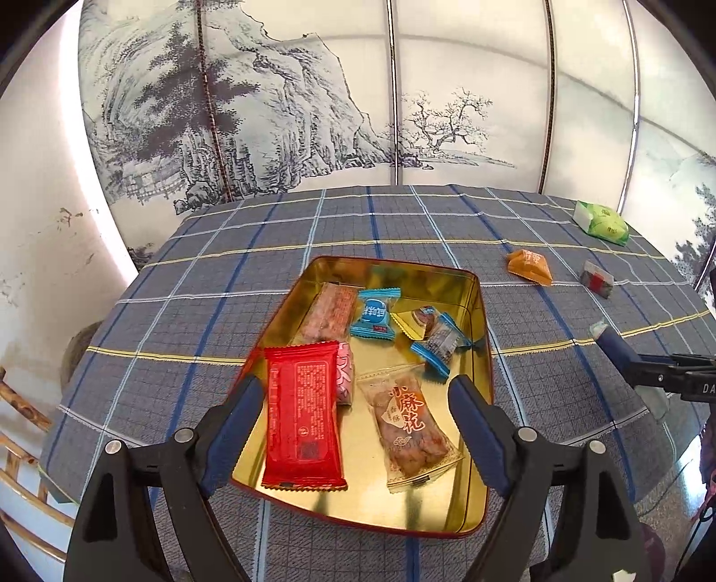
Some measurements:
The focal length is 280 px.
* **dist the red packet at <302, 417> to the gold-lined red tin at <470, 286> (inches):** 8
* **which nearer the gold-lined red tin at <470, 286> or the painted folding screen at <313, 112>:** gold-lined red tin
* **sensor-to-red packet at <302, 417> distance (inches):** 7
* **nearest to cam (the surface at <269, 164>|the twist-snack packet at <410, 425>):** twist-snack packet at <410, 425>
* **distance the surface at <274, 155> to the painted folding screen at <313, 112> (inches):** 6
